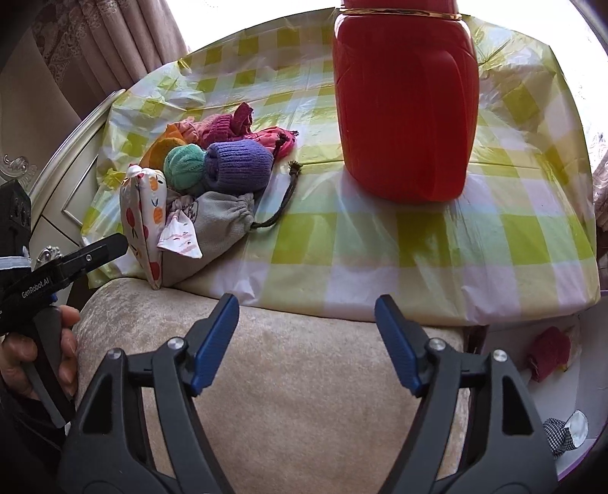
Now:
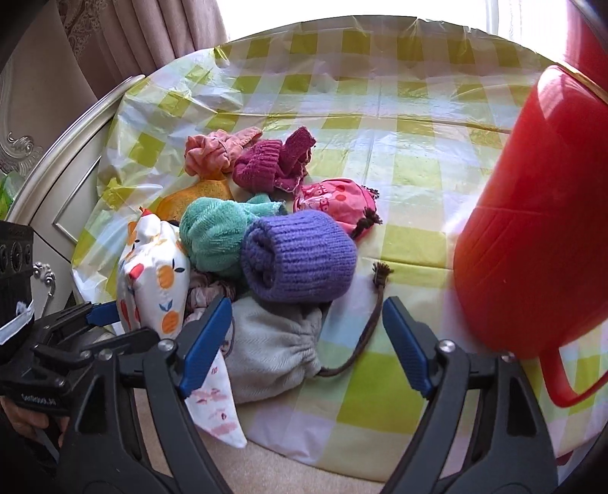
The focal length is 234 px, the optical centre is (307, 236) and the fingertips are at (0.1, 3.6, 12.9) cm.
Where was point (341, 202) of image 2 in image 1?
[268, 137]
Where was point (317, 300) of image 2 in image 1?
[248, 183]
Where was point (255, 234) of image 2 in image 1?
[208, 152]
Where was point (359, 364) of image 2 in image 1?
[283, 221]
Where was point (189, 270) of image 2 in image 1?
[167, 187]
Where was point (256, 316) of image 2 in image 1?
[210, 195]
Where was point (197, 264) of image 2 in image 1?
[175, 184]
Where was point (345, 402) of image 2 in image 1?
[276, 248]
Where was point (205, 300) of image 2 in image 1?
[181, 204]
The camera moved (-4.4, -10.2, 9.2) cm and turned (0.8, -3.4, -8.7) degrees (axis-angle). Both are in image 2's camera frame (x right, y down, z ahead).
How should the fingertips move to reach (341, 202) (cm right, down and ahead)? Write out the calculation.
Match in image 1: (268, 137)
Lens distortion: too large to triangulate
Depth by eye ≈ 19.7 cm
Right of the camera = (x - centre x) * depth / focal length = (341 - 307) * 19.7 / 234 = 2.9 cm
Down from the camera = (y - centre y) * depth / focal length = (202 - 236) * 19.7 / 234 = -2.9 cm
From the fingertips = (right, down, depth) - fingertips = (2.9, -2.9, 19.7) - (0.1, 3.6, 12.9) = (2.8, -6.5, 6.8) cm
Between the fingers? no
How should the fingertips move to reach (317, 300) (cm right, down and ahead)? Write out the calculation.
Match in image 1: (248, 183)
Lens distortion: small
With the camera's turn undone = (248, 183) rotated by (-0.8, 3.4, 8.7) degrees = (271, 180)
Parallax in y = 180 - 300 = -120 px
Pixels from centre = 180 - 236 = -56 px
Depth = (focal length * move down - pixels from centre * move ahead) / parallax = (234 * (-10.2) - (-56) * 9.2) / (-120) = (-2386.8 - (-515.2)) / (-120) = -1871.6 / (-120) = 15.6 cm
Right of the camera = (x - centre x) * depth / focal length = (317 - 307) * 15.6 / 234 = 0.7 cm
Down from the camera = (y - centre y) * depth / focal length = (300 - 236) * 15.6 / 234 = 4.3 cm
From the fingertips = (right, down, depth) - fingertips = (0.7, 4.3, 15.6) - (0.1, 3.6, 12.9) = (0.6, 0.7, 2.7) cm
Between the fingers? no
